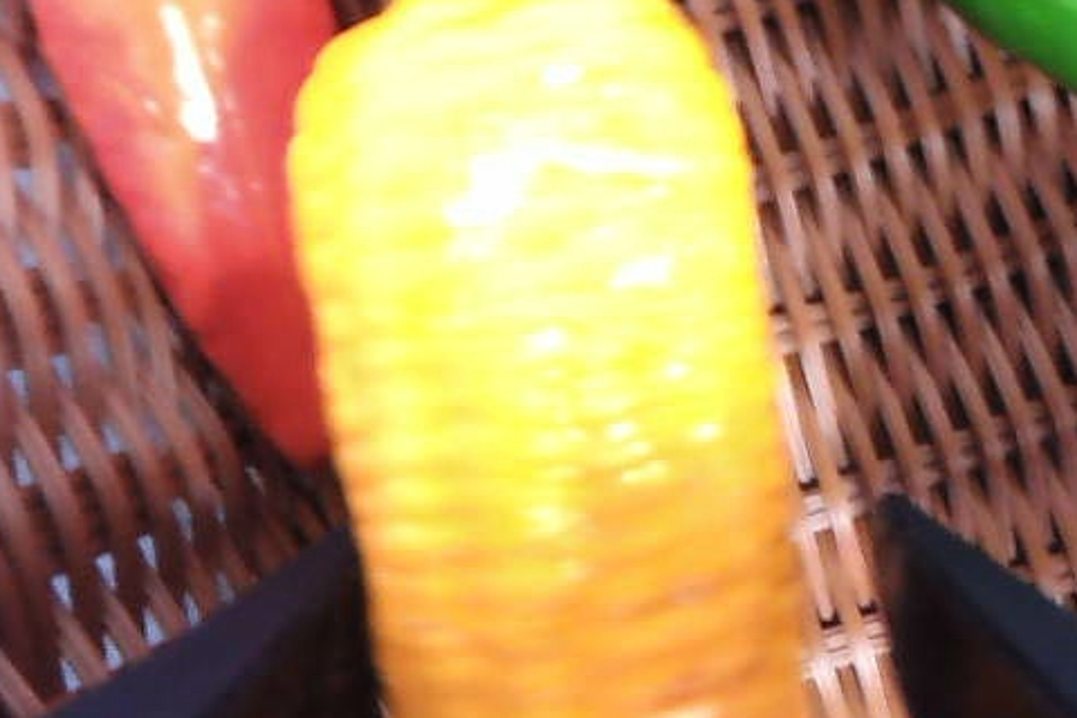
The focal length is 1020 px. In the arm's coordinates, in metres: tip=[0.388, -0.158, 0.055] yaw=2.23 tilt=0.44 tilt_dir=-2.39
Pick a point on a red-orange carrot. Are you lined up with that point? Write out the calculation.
Red-orange carrot: pixel (151, 34)
Going straight down, the gripper lands at: (646, 526)
Gap right in the picture ≈ -0.052 m
Gap up in the picture ≈ 0.055 m
Picture right, in the arm's axes = (cos(yaw), sin(yaw)) = (cos(2.23), sin(2.23)) = (-0.612, 0.790)
Picture up, in the arm's axes = (-sin(yaw), cos(yaw)) = (-0.790, -0.612)
Move = gap right * picture right + gap up * picture up = -0.052 * (-0.612, 0.790) + 0.055 * (-0.790, -0.612) = (-0.012, -0.075) m
New position = tip + move = (0.388, -0.158) + (-0.012, -0.075) = (0.376, -0.233) m
Length of the move = sqrt((-0.012)^2 + (-0.075)^2) = 0.076 m
Lined up (within 0.02 m)? 0.076 >= 0.02, so no
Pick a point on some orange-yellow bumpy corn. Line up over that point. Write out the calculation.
Orange-yellow bumpy corn: pixel (555, 416)
Going straight down, the gripper lands at: (646, 526)
Gap right in the picture ≈ -0.007 m
Gap up in the picture ≈ 0.014 m
Picture right, in the arm's axes = (cos(yaw), sin(yaw)) = (cos(2.23), sin(2.23)) = (-0.612, 0.790)
Picture up, in the arm's axes = (-sin(yaw), cos(yaw)) = (-0.790, -0.612)
Move = gap right * picture right + gap up * picture up = -0.007 * (-0.612, 0.790) + 0.014 * (-0.790, -0.612) = (-0.007, -0.014) m
New position = tip + move = (0.388, -0.158) + (-0.007, -0.014) = (0.381, -0.172) m
Length of the move = sqrt((-0.007)^2 + (-0.014)^2) = 0.016 m
Lined up before the move (within 0.02 m)? 0.016 < 0.02, so yes
